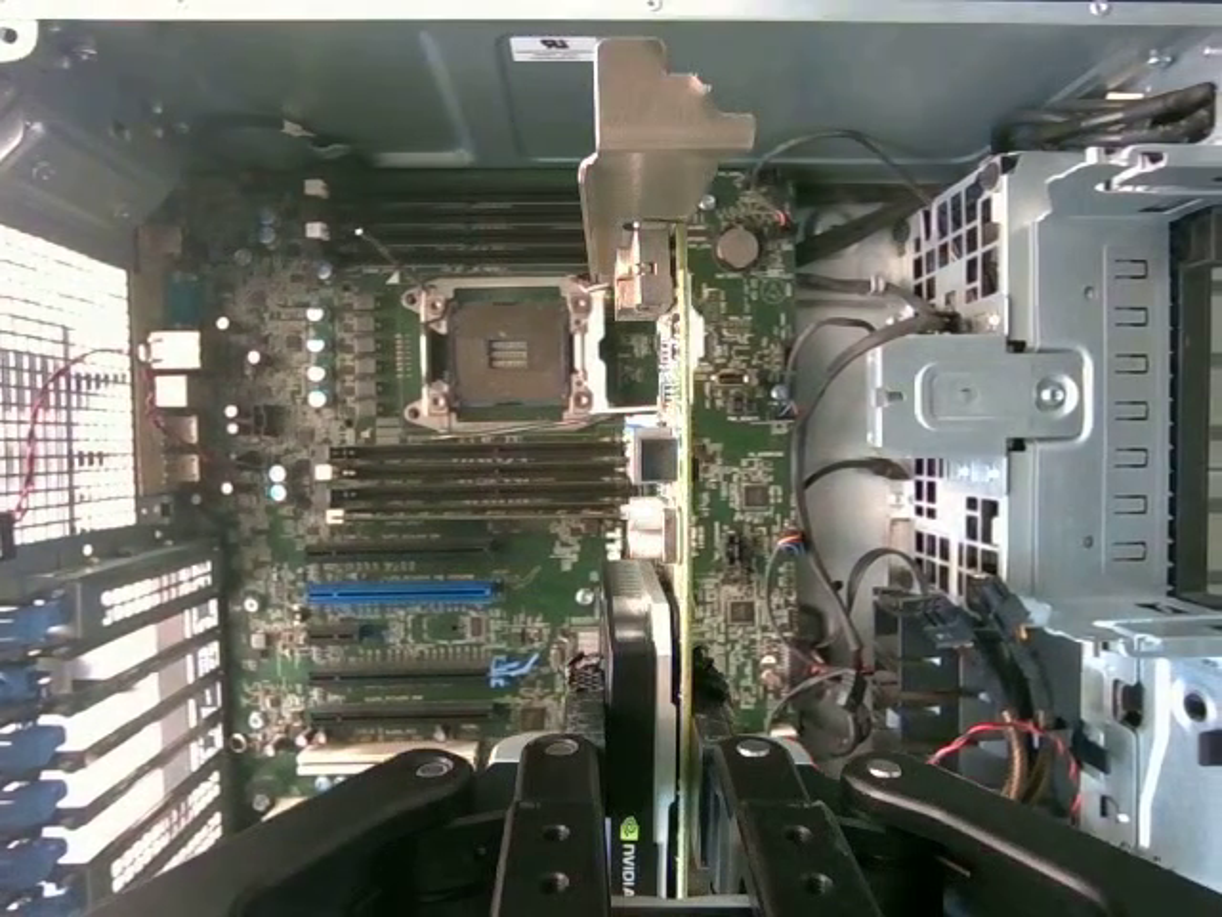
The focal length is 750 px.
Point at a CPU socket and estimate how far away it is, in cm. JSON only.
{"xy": [510, 358], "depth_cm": 36.9}
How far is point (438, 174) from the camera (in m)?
0.37
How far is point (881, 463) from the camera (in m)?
0.39
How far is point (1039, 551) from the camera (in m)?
0.30
